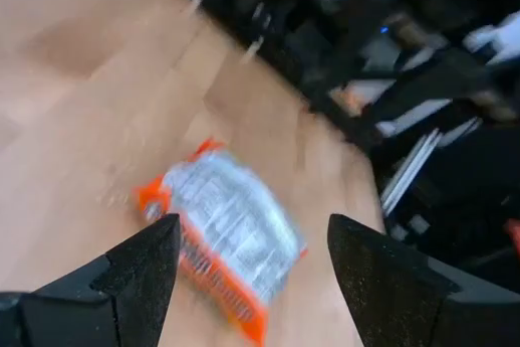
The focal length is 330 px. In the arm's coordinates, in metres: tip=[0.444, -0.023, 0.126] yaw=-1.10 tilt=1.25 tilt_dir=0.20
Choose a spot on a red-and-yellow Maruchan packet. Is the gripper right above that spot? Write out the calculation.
Red-and-yellow Maruchan packet: at (243, 246)
Going straight down, the gripper lands at: (99, 329)
Gap right in the image ≈ 0.070 m
Gap up in the image ≈ 0.060 m
Image right, in the arm's axes = (cos(yaw), sin(yaw)) = (cos(-1.10), sin(-1.10)) = (0.454, -0.891)
Image up, in the arm's axes = (-sin(yaw), cos(yaw)) = (0.891, 0.454)
Move = gap right · image right + gap up · image up = 0.070 · (0.454, -0.891) + 0.060 · (0.891, 0.454) = (0.085, -0.035) m
Goal = tip + move = (0.444, -0.023) + (0.085, -0.035) = (0.529, -0.058) m
Distance to move = √(0.085² + (-0.035)²) = 0.092 m
Lined up (within 0.02 m)? 0.092 ≥ 0.02, so no
